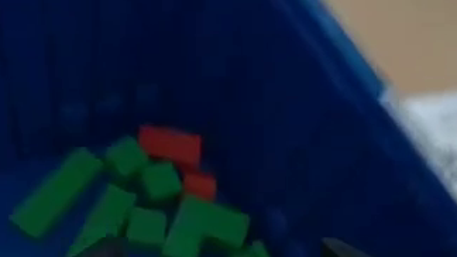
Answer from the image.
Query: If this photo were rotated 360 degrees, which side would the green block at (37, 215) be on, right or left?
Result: left
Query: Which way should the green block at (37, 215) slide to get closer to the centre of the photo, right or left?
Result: right
